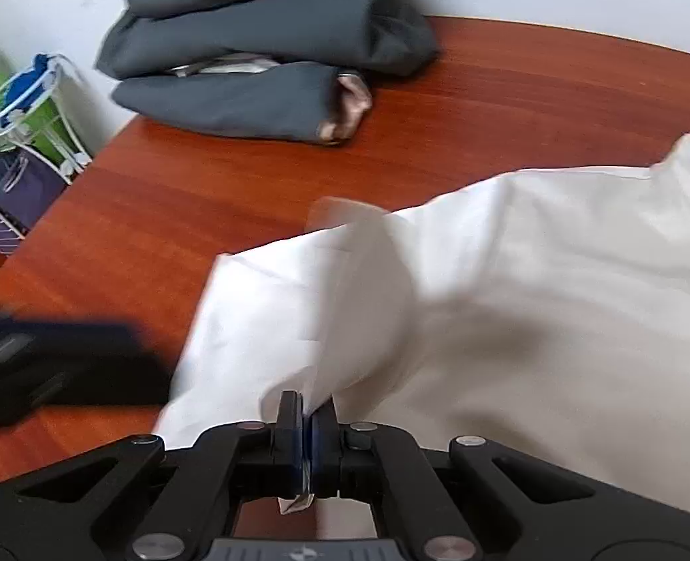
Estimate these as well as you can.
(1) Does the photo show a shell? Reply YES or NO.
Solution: NO
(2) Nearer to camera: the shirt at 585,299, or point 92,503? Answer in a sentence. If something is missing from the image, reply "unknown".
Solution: It's point 92,503.
